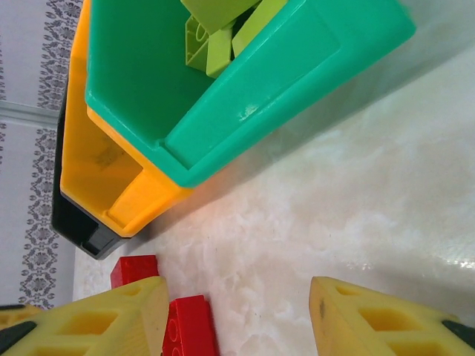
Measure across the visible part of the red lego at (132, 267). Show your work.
Physical size ~ 4.5 cm
Opposite edges: (111, 274), (156, 261)
Size in the image = sqrt((156 - 111)**2 + (274 - 261)**2) = 47 px
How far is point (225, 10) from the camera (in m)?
0.12
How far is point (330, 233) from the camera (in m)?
0.12
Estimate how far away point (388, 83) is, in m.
0.10
